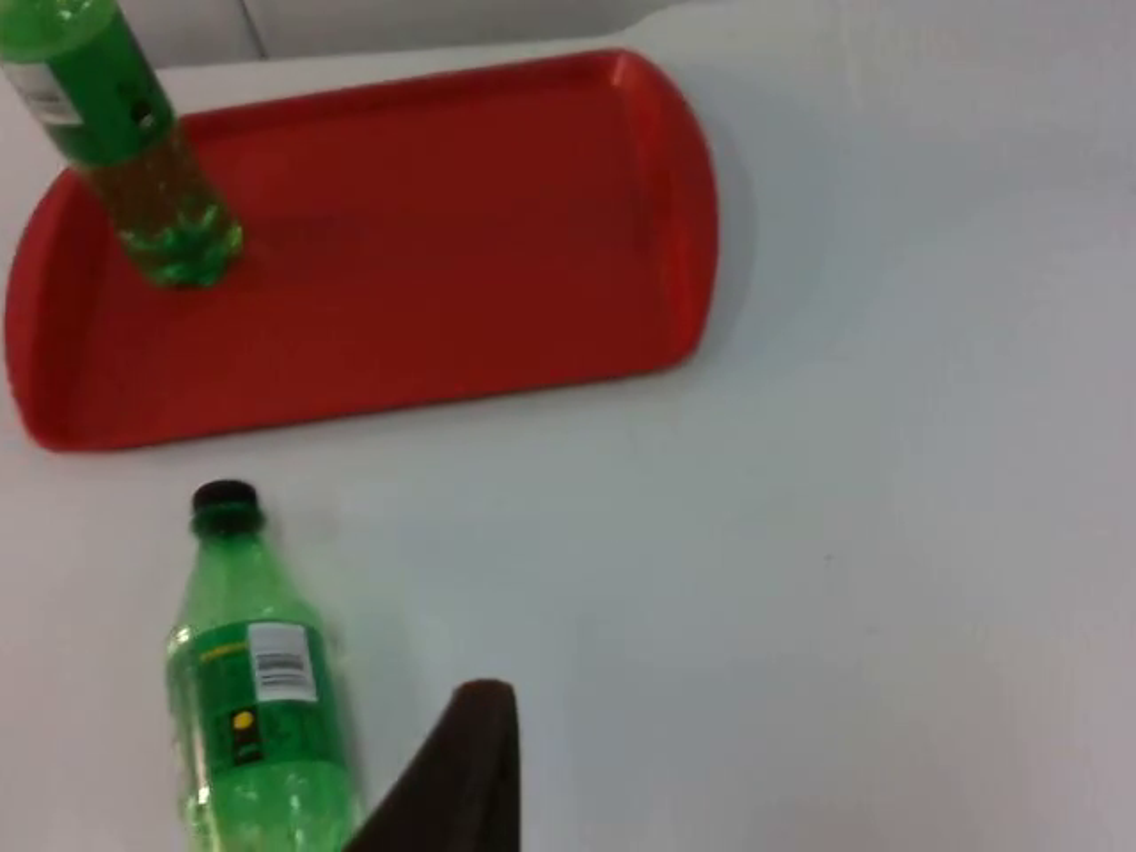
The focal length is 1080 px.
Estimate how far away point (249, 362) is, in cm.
56.9
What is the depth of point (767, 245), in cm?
57.3
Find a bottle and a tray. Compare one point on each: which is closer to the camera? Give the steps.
Bottle: at (80, 71), depth: about 49.0 cm
Tray: at (483, 231), depth: about 60.4 cm
Compare the depths: 49.0 < 60.4
Closer: bottle
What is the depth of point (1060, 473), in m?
0.471
